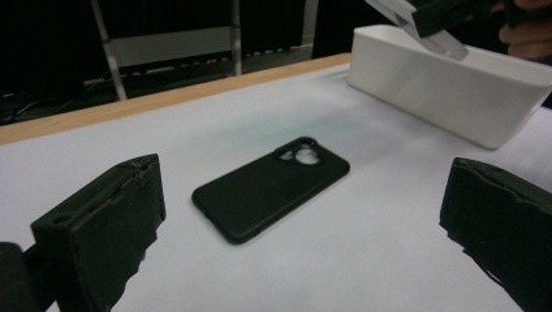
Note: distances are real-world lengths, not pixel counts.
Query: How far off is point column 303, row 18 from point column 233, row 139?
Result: 2584 millimetres
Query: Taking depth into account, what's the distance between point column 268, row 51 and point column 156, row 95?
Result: 2243 millimetres
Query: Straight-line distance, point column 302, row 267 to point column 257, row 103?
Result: 285 millimetres
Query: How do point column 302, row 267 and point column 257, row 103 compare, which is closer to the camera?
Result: point column 302, row 267
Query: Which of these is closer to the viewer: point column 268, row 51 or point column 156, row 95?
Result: point column 156, row 95
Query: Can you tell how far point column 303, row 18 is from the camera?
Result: 2597 millimetres
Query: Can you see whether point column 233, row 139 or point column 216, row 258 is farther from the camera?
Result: point column 233, row 139
